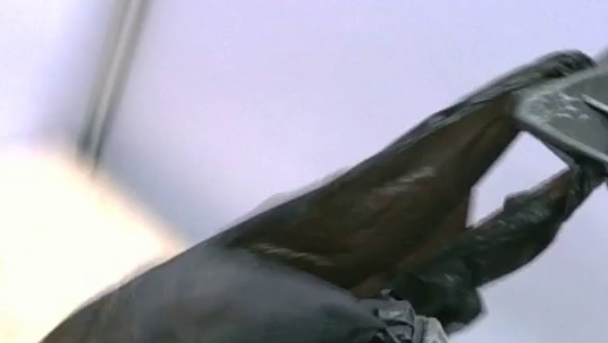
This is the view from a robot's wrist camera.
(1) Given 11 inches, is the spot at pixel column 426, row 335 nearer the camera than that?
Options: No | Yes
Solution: Yes
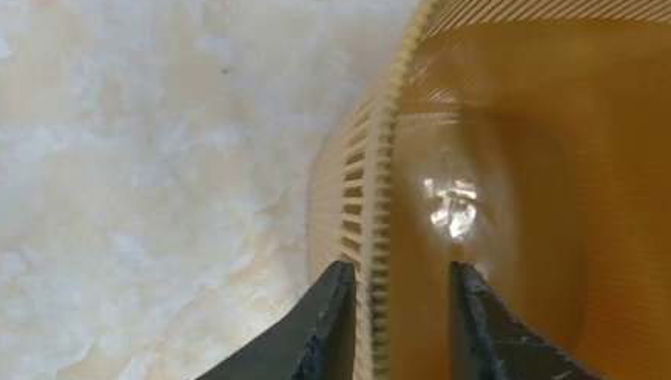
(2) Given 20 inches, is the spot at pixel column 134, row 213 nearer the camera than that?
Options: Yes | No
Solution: Yes
